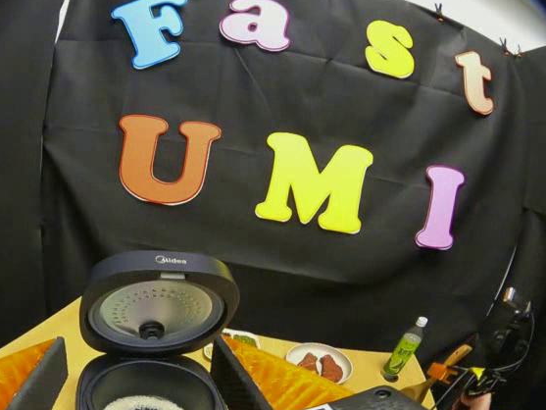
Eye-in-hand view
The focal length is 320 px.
The actual distance between the surface at x=60, y=235 and the surface at x=309, y=76 is close to 99.7 cm.
The distance between the lens and the surface at x=333, y=356 is 71.4 cm.
Between the surface at x=262, y=107 and the surface at x=106, y=374, the more distant from the lens is the surface at x=262, y=107.
The 3D distance between the surface at x=106, y=374 and the surface at x=118, y=293 comes to 16.9 cm.
In camera coordinates, the surface at x=118, y=293 has a depth of 34.6 cm.
